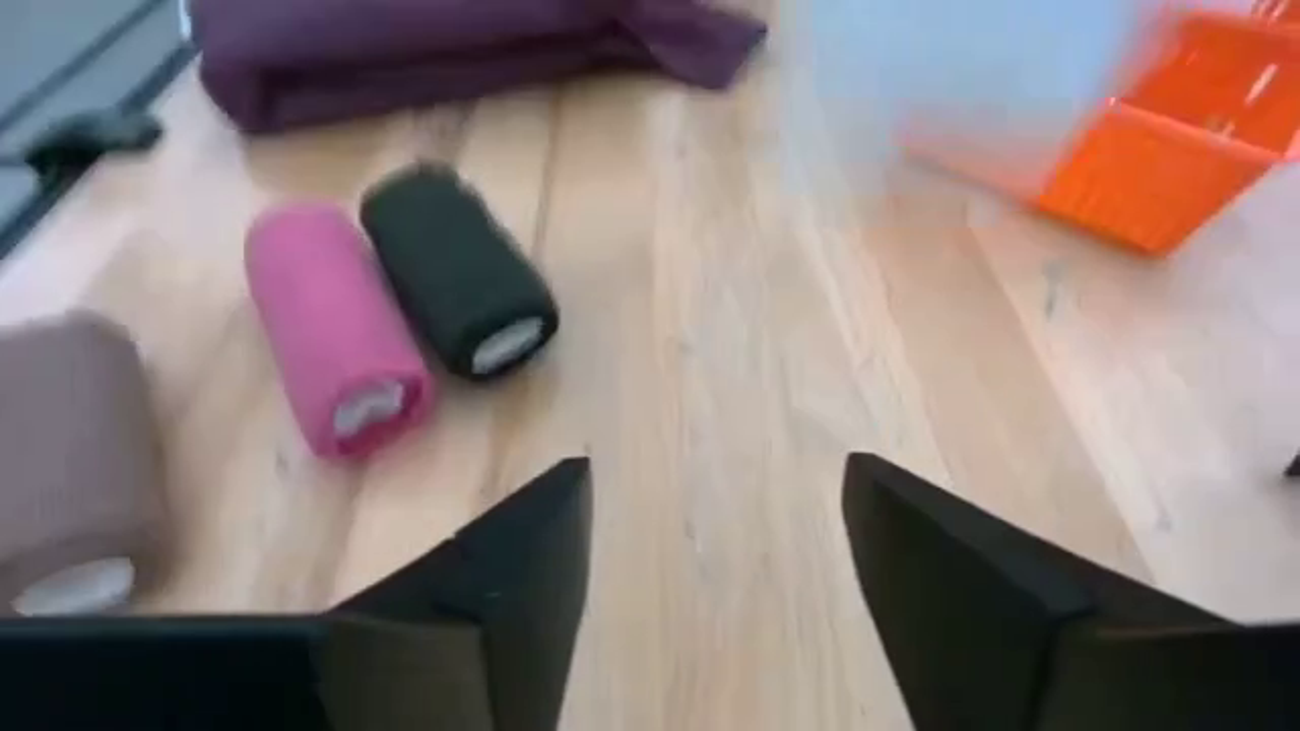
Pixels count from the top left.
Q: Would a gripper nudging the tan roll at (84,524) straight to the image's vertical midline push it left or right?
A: Right
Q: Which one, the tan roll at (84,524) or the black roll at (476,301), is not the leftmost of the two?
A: The black roll
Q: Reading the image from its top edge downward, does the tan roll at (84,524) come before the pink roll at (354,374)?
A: No
